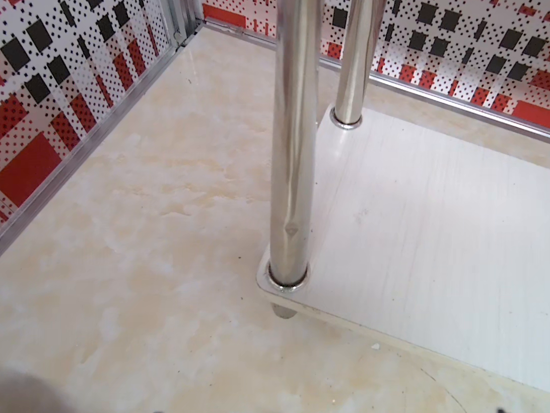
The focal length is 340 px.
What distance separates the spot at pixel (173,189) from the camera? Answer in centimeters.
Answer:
35.9 cm.
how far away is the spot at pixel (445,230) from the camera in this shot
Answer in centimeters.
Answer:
It's about 25.6 cm away.
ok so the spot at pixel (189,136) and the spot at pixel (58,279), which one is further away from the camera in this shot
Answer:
I'd go with the spot at pixel (189,136).
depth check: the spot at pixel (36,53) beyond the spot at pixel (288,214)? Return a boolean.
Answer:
true
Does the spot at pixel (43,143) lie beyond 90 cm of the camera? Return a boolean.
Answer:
false
